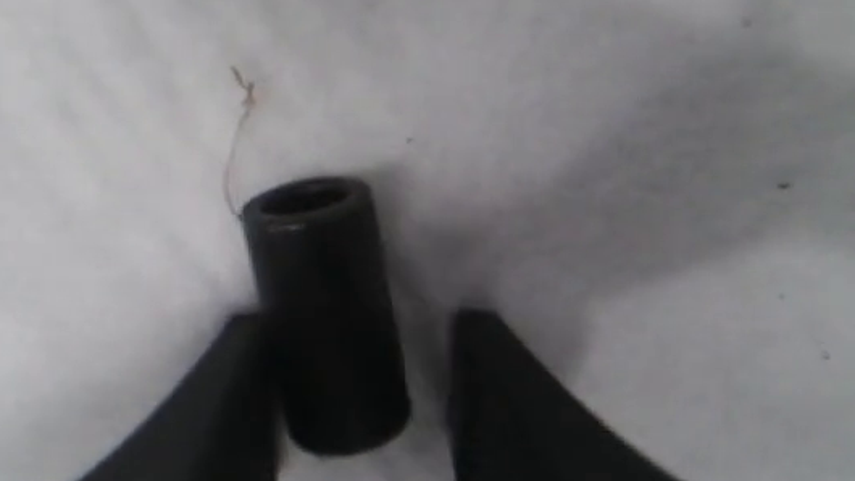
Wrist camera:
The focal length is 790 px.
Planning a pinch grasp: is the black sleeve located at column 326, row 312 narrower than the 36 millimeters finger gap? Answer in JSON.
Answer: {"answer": true}
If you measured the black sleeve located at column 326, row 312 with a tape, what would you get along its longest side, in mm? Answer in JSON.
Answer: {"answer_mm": 37}
